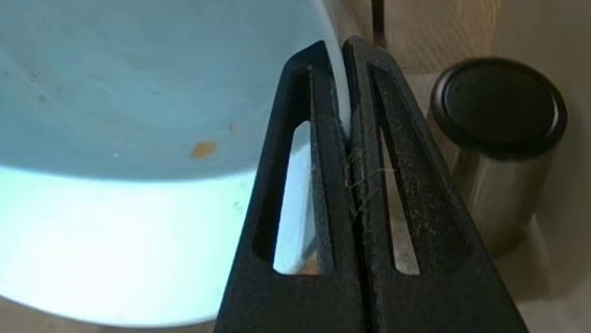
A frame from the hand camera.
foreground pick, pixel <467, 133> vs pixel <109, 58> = Pixel <109, 58>.
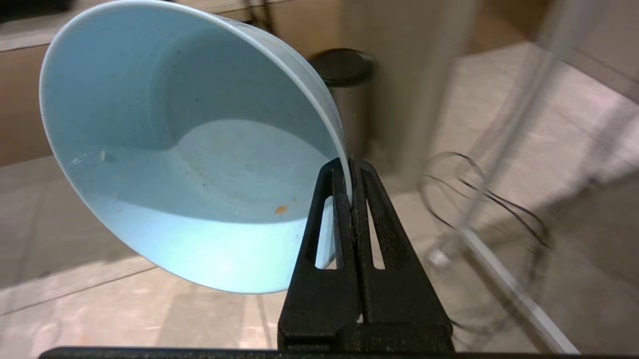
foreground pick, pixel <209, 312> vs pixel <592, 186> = Pixel <209, 312>.
